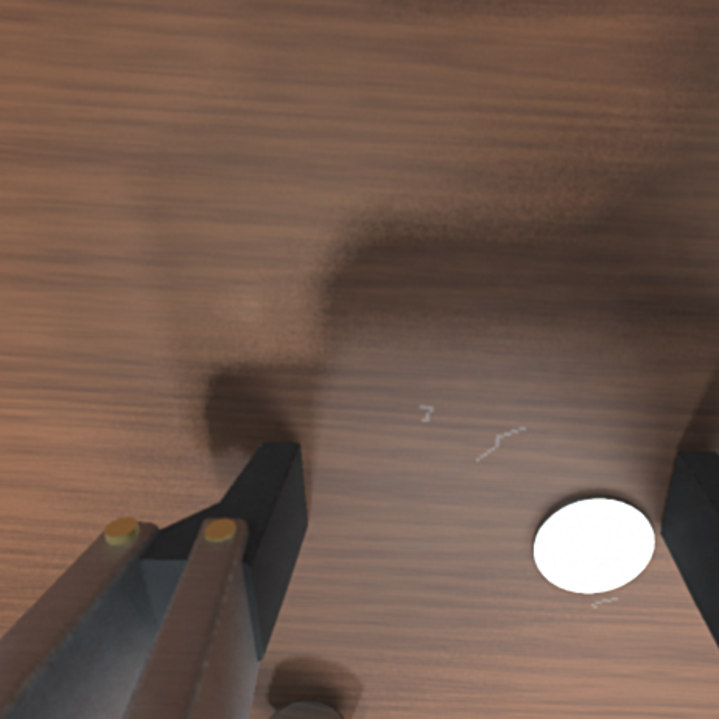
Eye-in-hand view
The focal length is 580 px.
* **the coin located at x=593, y=543 sideways correction (m):** 0.023 right
* **estimated depth of the coin located at x=593, y=543 (m):** 0.125
* **Up/down (gripper camera) from the tool axis to the coin located at x=593, y=543:** down
